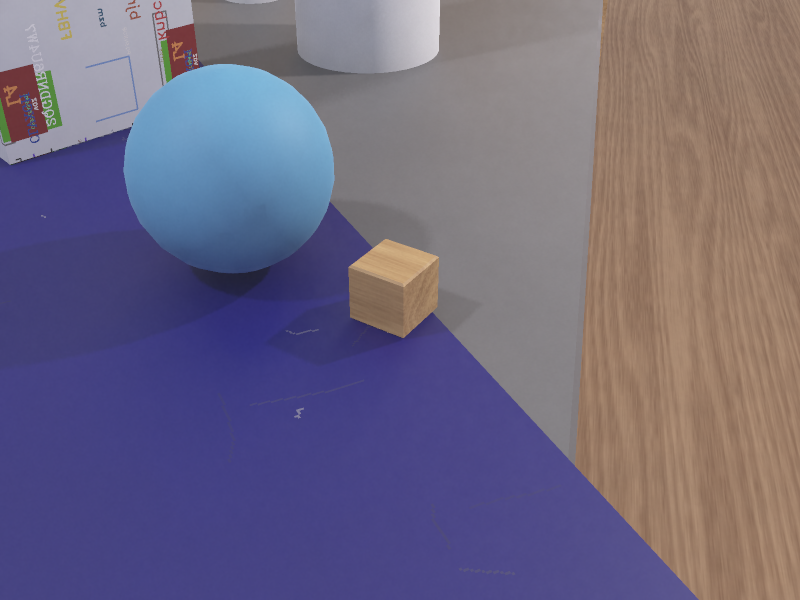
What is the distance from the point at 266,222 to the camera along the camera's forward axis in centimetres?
27.8

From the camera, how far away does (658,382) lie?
4.477 feet

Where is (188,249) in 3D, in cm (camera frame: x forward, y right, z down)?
(28.4, -6.5, -1.5)

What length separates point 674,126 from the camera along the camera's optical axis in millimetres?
2122

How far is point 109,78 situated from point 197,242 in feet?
0.489

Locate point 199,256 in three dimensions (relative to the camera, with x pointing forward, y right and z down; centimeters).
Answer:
(28.6, -6.2, -1.3)

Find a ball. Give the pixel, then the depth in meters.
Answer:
[229,168], 0.269 meters

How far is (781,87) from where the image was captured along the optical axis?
2320 mm

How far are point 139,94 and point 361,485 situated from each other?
24.3 centimetres

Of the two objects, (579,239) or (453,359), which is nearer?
(453,359)

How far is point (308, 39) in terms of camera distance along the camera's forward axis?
0.474 m

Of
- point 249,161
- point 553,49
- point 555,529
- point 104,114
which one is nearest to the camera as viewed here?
point 555,529

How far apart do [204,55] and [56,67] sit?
0.126 meters

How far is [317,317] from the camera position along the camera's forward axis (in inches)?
11.47

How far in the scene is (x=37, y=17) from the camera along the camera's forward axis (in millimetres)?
361

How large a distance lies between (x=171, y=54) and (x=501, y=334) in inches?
8.44

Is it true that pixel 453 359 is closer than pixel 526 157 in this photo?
Yes

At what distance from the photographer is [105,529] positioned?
220mm
